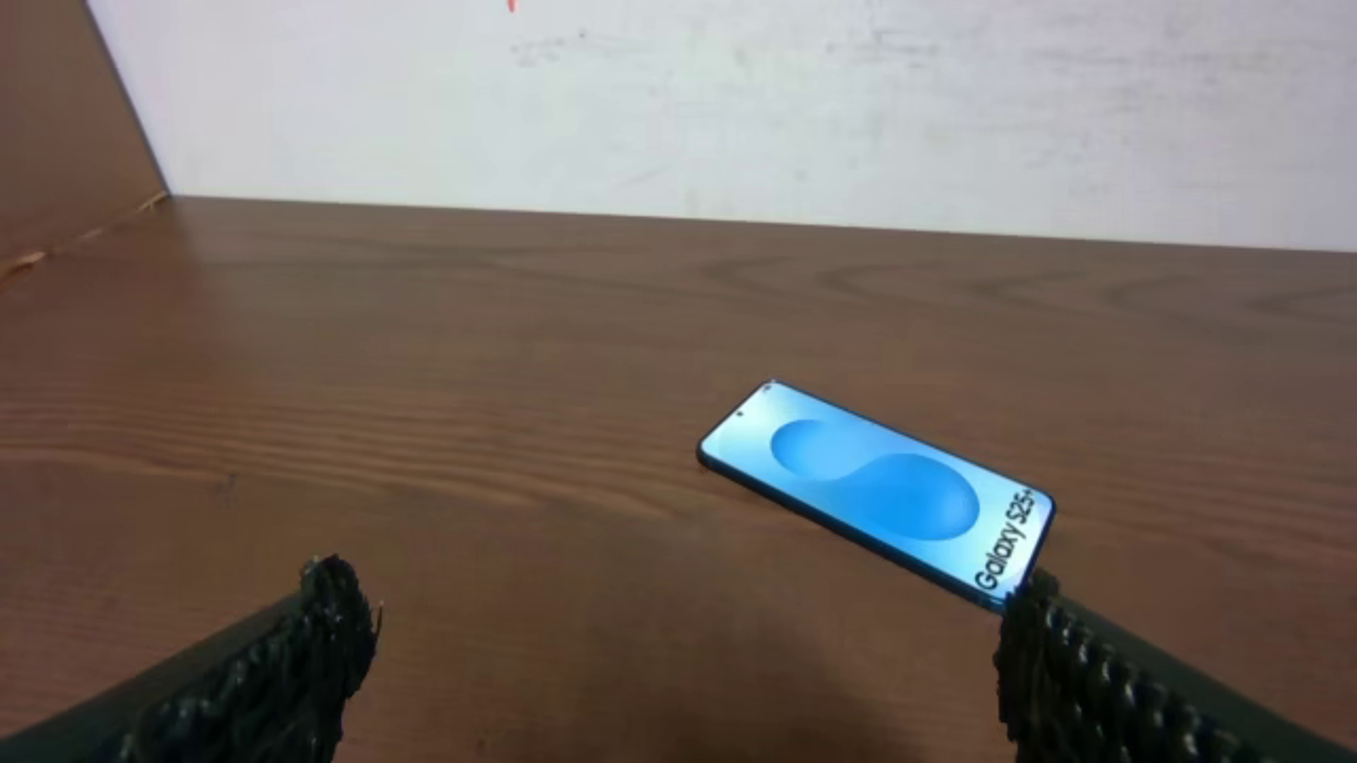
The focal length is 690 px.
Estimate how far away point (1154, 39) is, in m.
0.493
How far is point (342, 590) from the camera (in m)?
0.096
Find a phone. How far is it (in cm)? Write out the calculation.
Position in the image: (955, 520)
Opposite edges: (734, 410), (1033, 560)
Span in the image = sqrt((1033 - 734)^2 + (560 - 410)^2) = 335 px
Physical span ≈ 15.8 cm
Distance = focal length * physical span / span in the image = 690 * 15.8 / 335 = 32.5 cm
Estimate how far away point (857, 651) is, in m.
0.261
